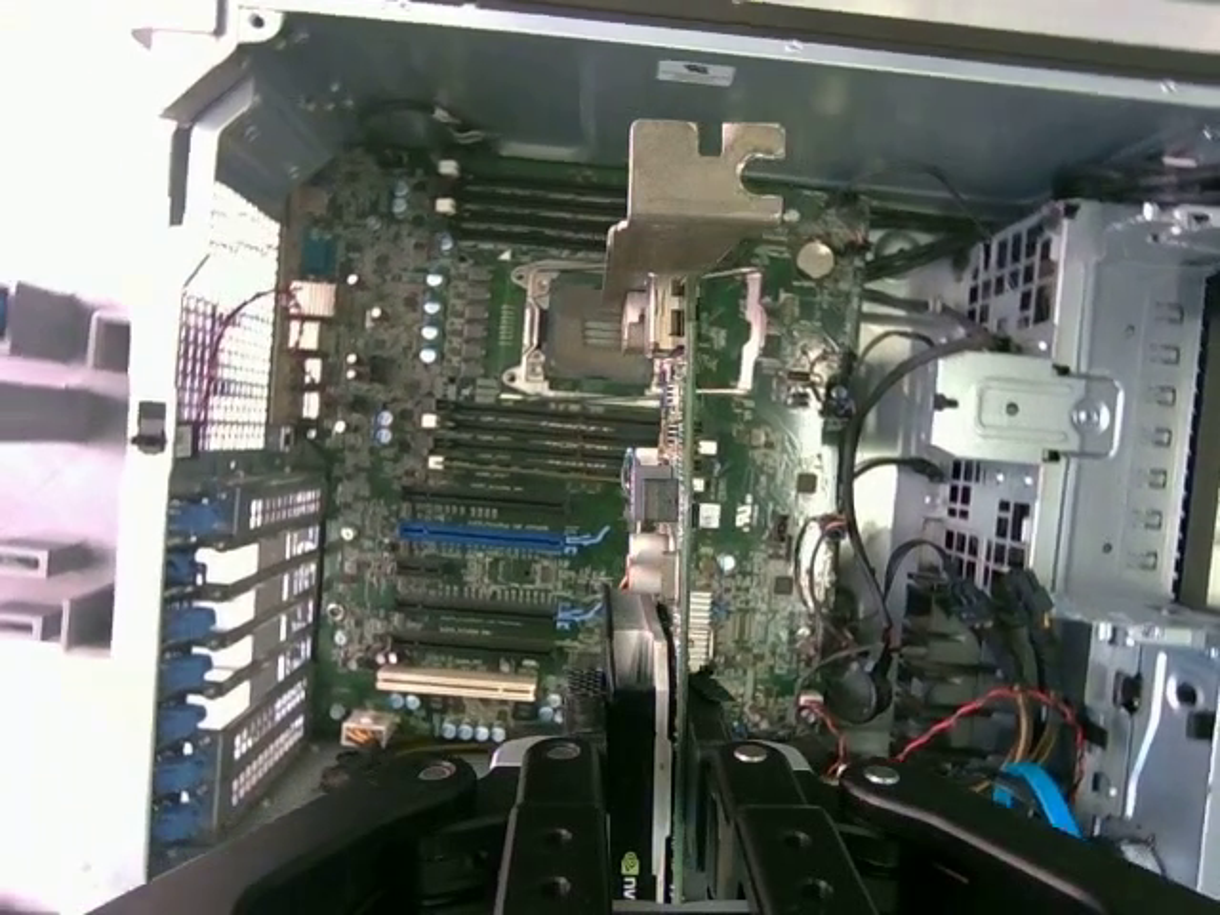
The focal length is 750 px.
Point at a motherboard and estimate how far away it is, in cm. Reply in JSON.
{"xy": [492, 424], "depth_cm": 41.0}
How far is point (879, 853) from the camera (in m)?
0.09
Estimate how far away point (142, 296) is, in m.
0.26
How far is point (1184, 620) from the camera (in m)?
0.32
